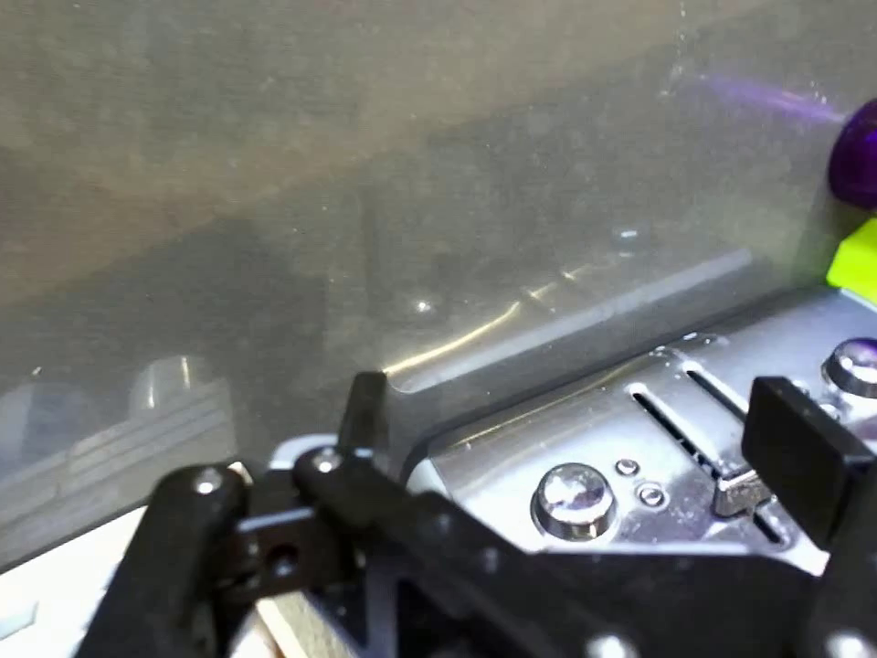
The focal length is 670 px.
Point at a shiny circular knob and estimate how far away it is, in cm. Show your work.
Pixel: (574, 504)
Edge pixels: (539, 484), (611, 520)
Span in the image = √((611 − 539)² + (520 − 484)²) = 80 px
True span ≈ 3.7 cm
Depth = focal length × true span / span in the image = 670 × 3.7 / 80 = 31.0 cm
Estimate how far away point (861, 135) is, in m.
0.385
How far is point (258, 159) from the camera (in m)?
0.288
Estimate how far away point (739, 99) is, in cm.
36.0
